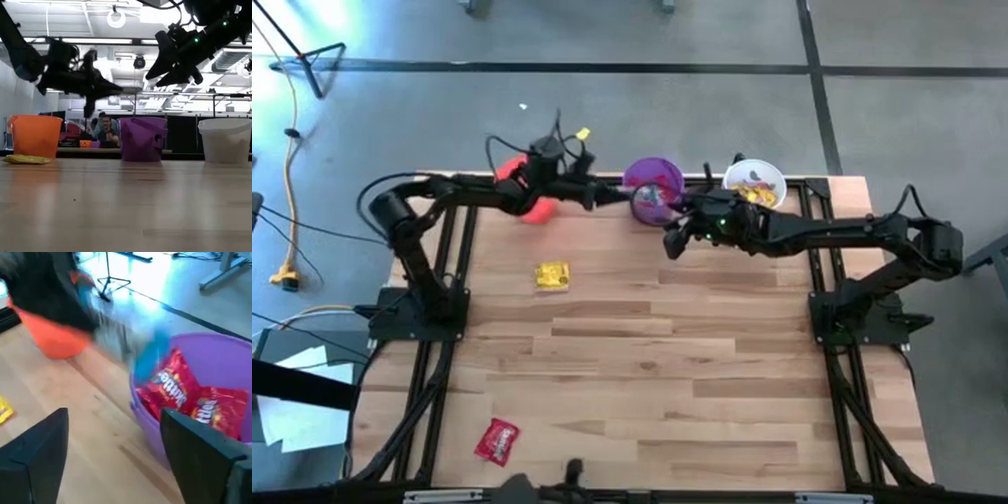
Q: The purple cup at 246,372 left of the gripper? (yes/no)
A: No.
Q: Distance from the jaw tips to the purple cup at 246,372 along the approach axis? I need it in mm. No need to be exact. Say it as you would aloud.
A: One hundred forty-one millimetres.
